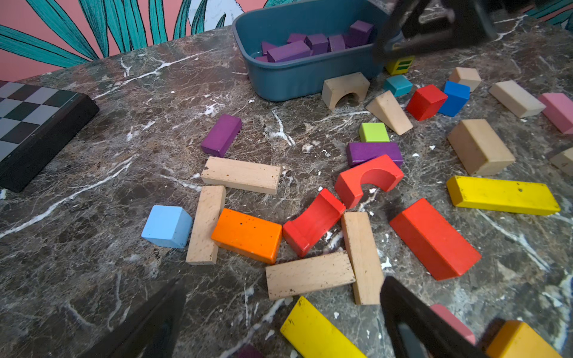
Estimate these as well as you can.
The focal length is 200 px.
(1) A mislabeled point sits on the long yellow bar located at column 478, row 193 although it was supposed to mark the orange block located at column 251, row 236. Is the mistake an offset to the left or right?
Solution: right
(2) Would the long yellow bar be on the left or right hand side of a person facing the camera head-on?
Solution: left
(3) When packing items in order from the camera's right side to its left side, would the gripper be packed after the light blue cube located at column 170, row 221?
Solution: no
